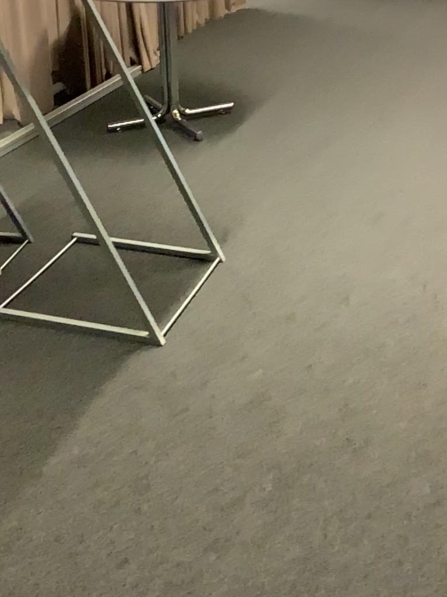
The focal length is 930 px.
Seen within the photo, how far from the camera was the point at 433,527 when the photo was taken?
211 cm

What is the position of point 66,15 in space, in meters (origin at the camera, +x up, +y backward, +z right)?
(1.47, -4.71, -0.82)

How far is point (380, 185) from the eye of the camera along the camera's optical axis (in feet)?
12.5

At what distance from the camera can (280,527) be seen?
6.95ft

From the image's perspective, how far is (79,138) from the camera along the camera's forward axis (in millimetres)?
4381

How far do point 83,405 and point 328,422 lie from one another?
25.6 inches

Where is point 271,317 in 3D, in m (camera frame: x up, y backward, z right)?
(-0.06, -2.91, 0.15)

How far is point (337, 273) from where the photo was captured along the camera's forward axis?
3.15 metres

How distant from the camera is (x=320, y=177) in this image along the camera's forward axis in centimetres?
390

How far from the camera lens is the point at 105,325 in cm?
288

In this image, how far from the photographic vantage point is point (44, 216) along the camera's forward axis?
3586 millimetres

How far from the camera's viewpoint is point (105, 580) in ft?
6.52

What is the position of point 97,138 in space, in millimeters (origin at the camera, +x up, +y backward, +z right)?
(763, -4383, -605)

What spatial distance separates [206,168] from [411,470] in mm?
2065
